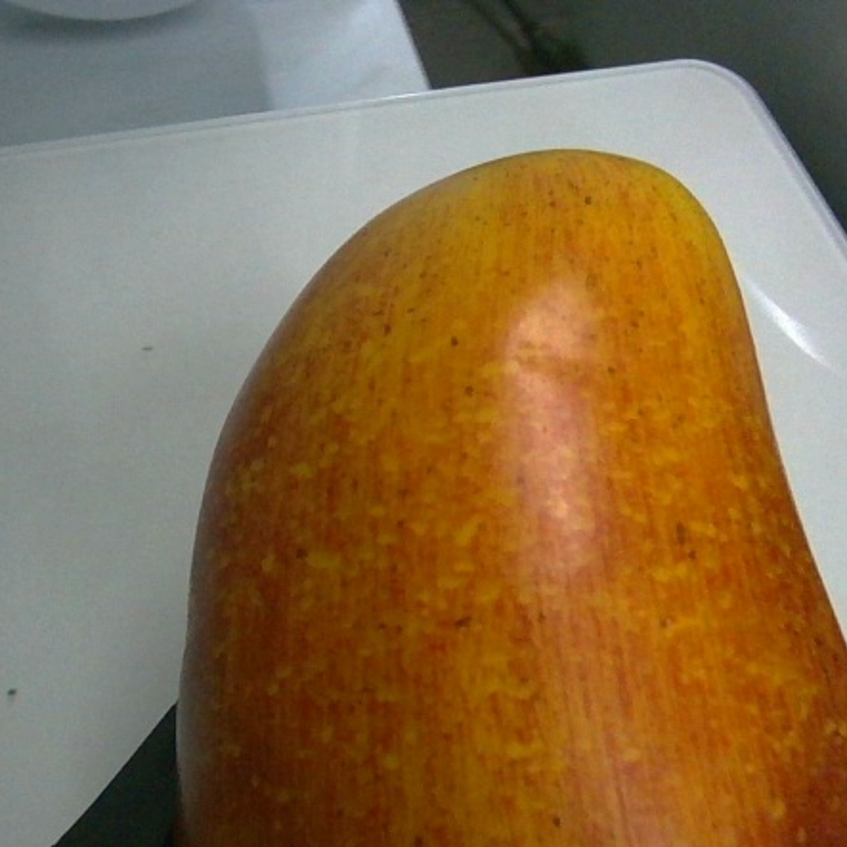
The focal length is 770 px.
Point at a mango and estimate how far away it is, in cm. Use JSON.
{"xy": [551, 576], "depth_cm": 5.5}
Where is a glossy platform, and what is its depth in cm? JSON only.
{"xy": [18, 383], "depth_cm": 17.3}
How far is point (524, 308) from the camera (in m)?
0.062
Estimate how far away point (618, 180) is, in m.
0.072
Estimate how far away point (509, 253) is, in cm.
6.6
